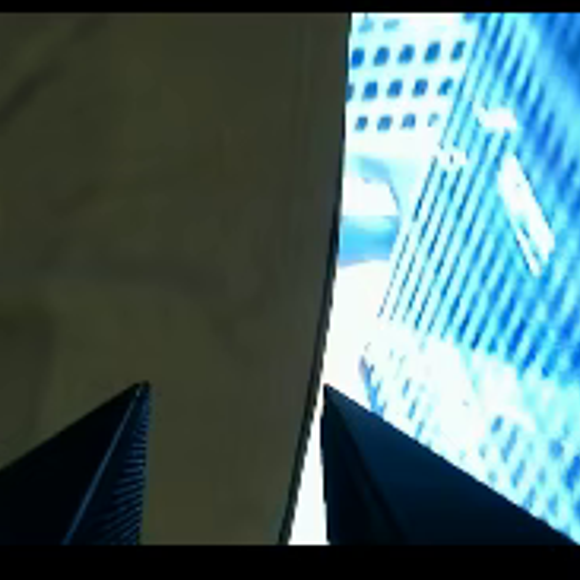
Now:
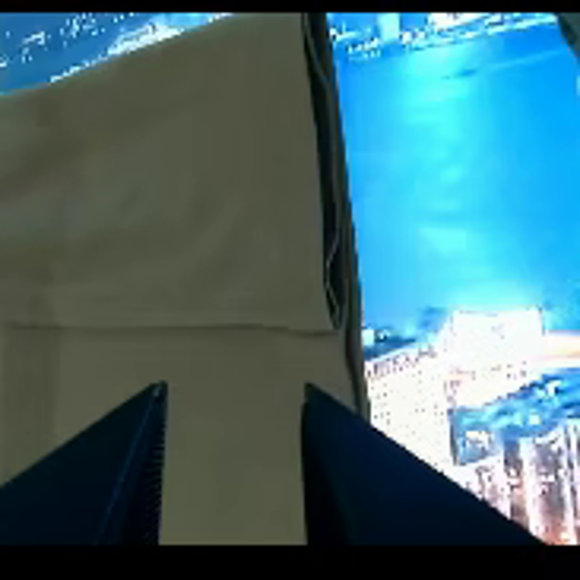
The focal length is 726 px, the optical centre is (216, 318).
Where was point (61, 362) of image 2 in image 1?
[70, 340]
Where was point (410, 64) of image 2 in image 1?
out of view
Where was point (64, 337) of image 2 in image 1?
[77, 310]
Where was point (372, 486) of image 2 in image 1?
on the gripper
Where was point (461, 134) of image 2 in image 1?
out of view
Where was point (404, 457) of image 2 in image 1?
on the gripper
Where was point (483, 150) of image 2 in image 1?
out of view
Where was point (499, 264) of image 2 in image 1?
out of view
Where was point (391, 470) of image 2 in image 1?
on the gripper
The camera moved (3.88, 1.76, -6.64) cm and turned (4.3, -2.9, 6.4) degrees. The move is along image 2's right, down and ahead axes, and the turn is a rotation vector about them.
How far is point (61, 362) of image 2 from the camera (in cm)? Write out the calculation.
Same point in image 1: (70, 340)
Lens distortion: small
Corrected for the turn = (70, 340) rotated by (-4.3, 2.9, -6.4) degrees = (113, 408)
Parallax in x = 113 - 61 = 52 px
Pixels from centre = 113 - 216 = -103 px
Depth = (focal length × move right - pixels from centre × move ahead) / parallax = (726 × 3.88 - (-103) × (-6.64)) / 52 = (2816.88 - 683.92) / 52 = 2132.96 / 52 = 41.0 cm
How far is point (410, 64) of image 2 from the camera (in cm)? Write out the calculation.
Same point in image 1: out of view, so can't triangulate
Estimated depth ≈ 32.5 cm
